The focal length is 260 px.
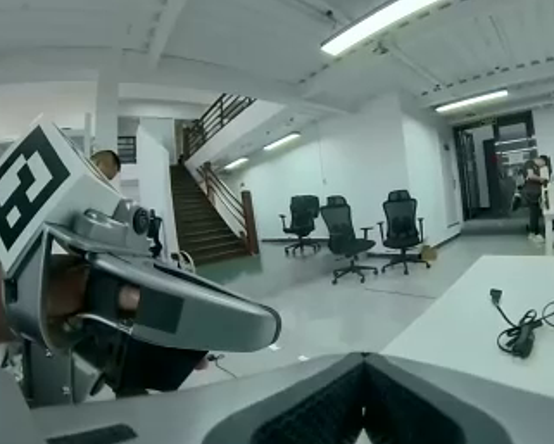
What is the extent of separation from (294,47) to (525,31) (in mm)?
2737

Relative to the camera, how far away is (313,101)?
151.15 inches

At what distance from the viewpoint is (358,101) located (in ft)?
13.796

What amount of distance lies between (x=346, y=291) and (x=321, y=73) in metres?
2.847

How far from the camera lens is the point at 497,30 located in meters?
1.846

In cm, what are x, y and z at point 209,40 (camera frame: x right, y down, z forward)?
(-81.5, -188.9, 258.0)

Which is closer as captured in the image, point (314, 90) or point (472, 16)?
point (472, 16)

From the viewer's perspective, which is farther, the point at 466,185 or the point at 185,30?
the point at 466,185

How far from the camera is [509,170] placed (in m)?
3.774

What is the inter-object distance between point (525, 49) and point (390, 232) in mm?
3201

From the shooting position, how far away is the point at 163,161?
15.691 feet

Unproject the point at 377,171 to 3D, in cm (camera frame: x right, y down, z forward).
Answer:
(162.1, -85.5, 407.1)

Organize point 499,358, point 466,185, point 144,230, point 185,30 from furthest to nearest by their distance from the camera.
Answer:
point 466,185 → point 185,30 → point 499,358 → point 144,230

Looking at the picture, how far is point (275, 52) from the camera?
2.863 meters

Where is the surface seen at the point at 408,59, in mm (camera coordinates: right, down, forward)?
(1507, -2093, 2697)

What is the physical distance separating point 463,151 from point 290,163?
383.7cm

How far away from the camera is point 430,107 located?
4.094 meters

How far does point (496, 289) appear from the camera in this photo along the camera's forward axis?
1.392 ft

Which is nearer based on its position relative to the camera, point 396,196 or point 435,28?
point 435,28

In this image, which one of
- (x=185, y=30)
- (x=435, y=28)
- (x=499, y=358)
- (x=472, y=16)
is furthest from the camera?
(x=185, y=30)

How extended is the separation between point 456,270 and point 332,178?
2.881 meters

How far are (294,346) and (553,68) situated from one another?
15.803ft

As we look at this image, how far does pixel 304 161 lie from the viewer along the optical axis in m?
5.475
